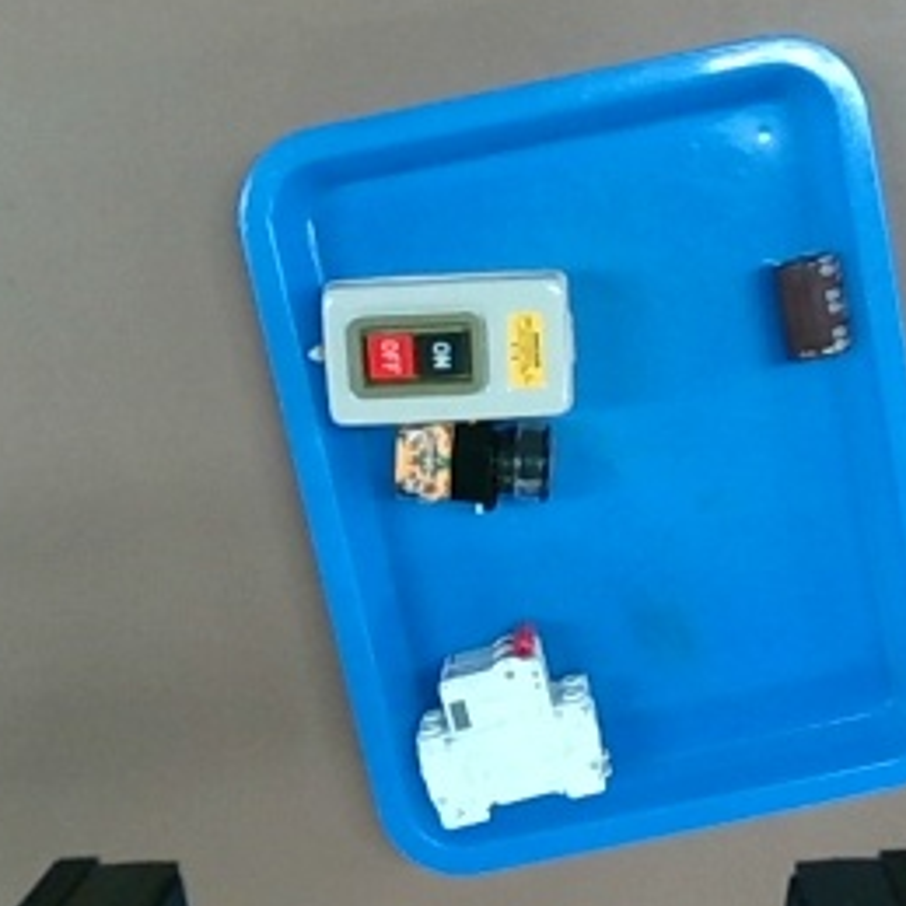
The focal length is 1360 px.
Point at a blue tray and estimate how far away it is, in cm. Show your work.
Pixel: (729, 557)
Opposite edges: (537, 86), (687, 827)
Apparent size = √((687 − 537)² + (827 − 86)²) = 756 px
Actual size ≈ 32.6 cm
Distance = focal length × actual size ÷ apparent size = 1360 × 32.6 ÷ 756 = 58.6 cm
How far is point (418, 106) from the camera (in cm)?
57.1
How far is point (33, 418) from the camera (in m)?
0.594
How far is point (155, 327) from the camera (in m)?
0.590
